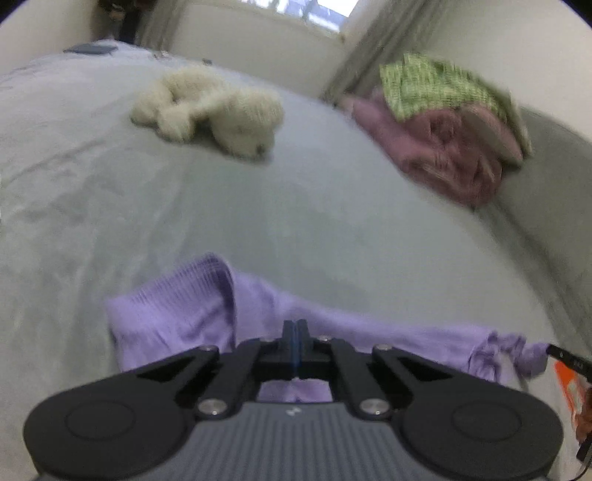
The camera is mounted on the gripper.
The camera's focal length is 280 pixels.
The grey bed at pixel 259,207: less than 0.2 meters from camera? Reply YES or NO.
NO

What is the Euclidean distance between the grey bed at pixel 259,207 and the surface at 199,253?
0.120 meters

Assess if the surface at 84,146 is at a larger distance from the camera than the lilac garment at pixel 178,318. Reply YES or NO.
YES

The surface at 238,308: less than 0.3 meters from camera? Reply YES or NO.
YES

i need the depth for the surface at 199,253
0.245 meters

